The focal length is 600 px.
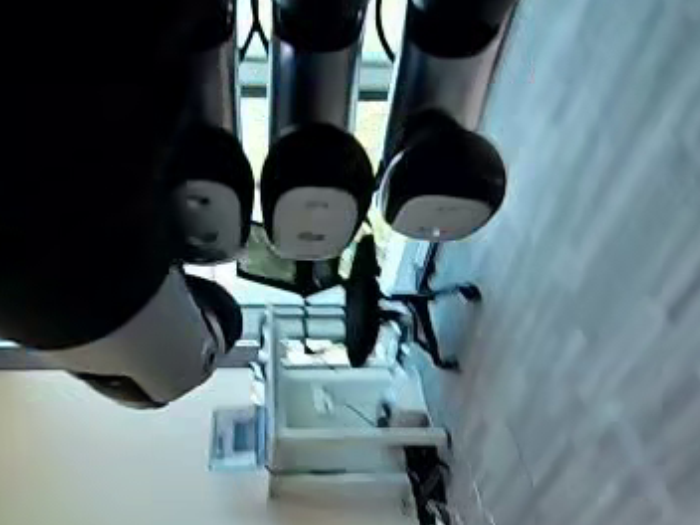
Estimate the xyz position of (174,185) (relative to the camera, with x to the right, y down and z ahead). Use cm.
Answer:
(-3.6, -1.6, 12.2)

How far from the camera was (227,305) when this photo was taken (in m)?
0.137

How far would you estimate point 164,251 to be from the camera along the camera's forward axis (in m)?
0.083

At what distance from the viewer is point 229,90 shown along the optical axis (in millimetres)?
128

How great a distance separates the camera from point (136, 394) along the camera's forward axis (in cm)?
10.3

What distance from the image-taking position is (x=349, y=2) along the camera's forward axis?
0.363ft

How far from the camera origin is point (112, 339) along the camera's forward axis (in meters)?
0.084

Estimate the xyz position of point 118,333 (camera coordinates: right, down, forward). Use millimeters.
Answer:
(-34, 10, 84)

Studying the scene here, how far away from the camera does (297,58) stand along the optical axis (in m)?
0.124

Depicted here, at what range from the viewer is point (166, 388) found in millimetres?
103

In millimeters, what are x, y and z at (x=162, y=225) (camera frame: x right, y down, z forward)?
(-26, -5, 80)

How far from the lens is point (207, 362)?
0.111 meters
